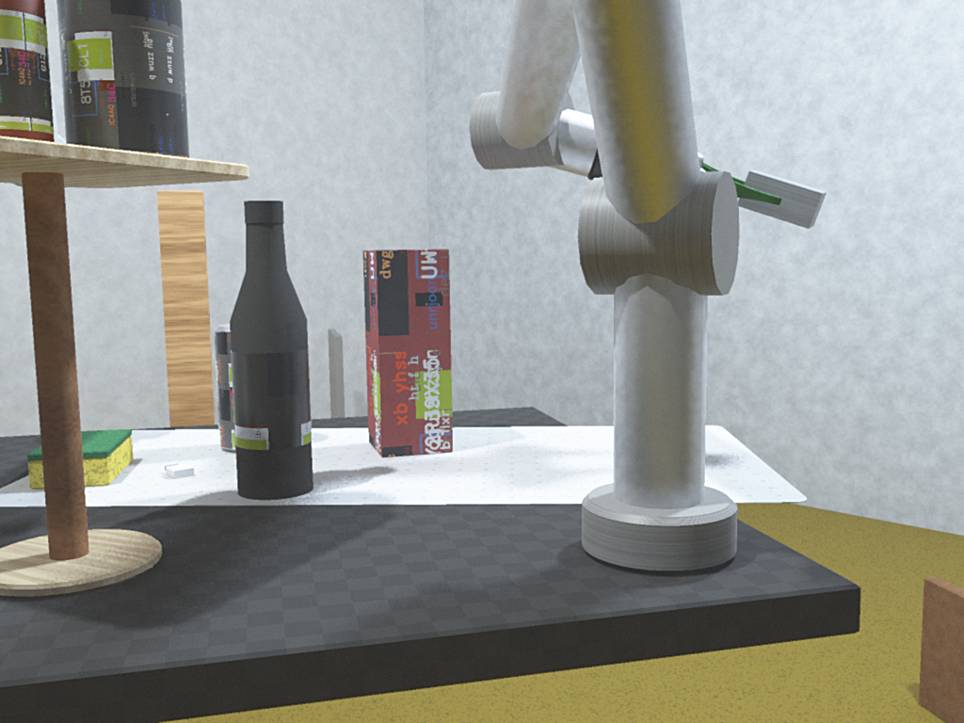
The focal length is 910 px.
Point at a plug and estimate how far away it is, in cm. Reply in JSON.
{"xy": [179, 471], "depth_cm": 78.5}
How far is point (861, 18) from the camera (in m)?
3.43
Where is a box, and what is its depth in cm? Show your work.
Position in the image: (408, 351)
Edges: (405, 250), (412, 455)
Size in pixels = √((412 − 405)² + (455 − 250)²) = 205 px
Actual size ≈ 19.1 cm
Distance from the camera = focal length × actual size ÷ size in pixels = 910 × 19.1 ÷ 205 = 84.8 cm
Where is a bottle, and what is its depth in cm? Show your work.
Position in the image: (270, 367)
Edges: (263, 201), (275, 499)
Size in pixels = √((275 − 263)² + (499 − 201)²) = 298 px
Actual size ≈ 23.0 cm
Distance from the camera = focal length × actual size ÷ size in pixels = 910 × 23.0 ÷ 298 = 70.2 cm
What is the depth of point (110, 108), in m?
0.55
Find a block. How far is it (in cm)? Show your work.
Position in the image: (793, 200)
Edges: (775, 218), (787, 180)
Size in pixels = √((787 − 775)² + (218 − 180)²) = 40 px
Actual size ≈ 3.6 cm
Distance from the camera = focal length × actual size ÷ size in pixels = 910 × 3.6 ÷ 40 = 81.9 cm
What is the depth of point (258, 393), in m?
0.70
